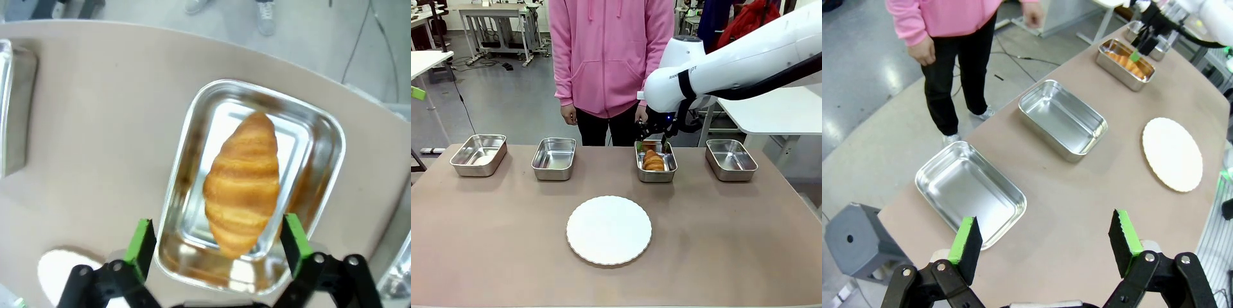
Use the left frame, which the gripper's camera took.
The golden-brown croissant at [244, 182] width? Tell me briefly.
0.063 meters
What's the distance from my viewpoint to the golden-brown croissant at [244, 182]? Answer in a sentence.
The camera is 0.186 meters from the golden-brown croissant at [244, 182].
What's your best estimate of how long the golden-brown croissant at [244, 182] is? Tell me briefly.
About 0.121 meters.
